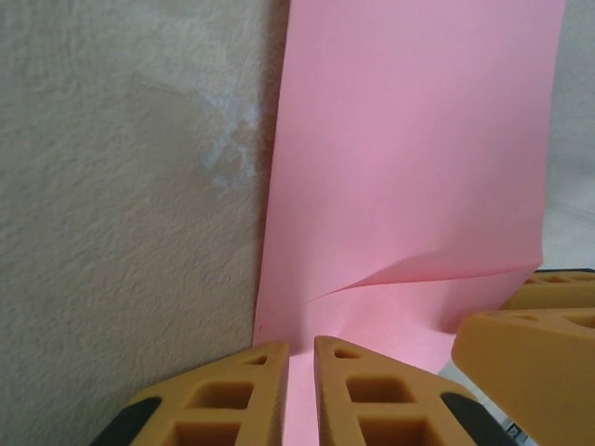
Between pixel (243, 281) and pixel (435, 163), the one closer to the camera is pixel (243, 281).
Measured from the camera, pixel (229, 363) is 7.6 centimeters away.
Comparing pixel (358, 395) and pixel (447, 117), the more distant object is pixel (447, 117).
Pixel (581, 187) appears at a camera distance of 20.2 centimeters.
Pixel (508, 413) sits 8.8 centimeters from the camera.
The direct distance between pixel (358, 395) and pixel (447, 117) works out to 7.2 centimeters.
